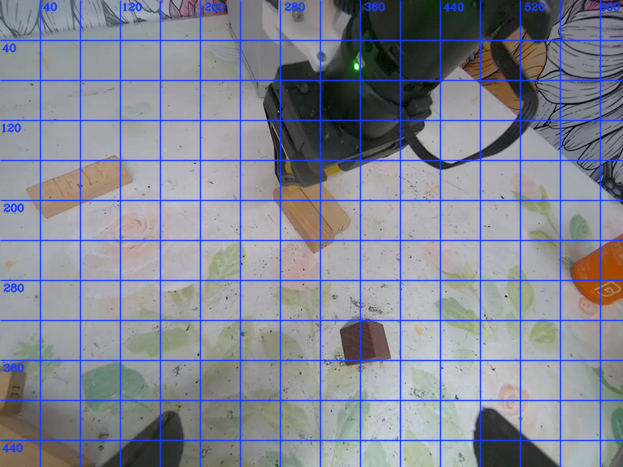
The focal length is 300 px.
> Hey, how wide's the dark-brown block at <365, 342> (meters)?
0.038 m
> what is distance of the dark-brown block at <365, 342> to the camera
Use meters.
0.247 m
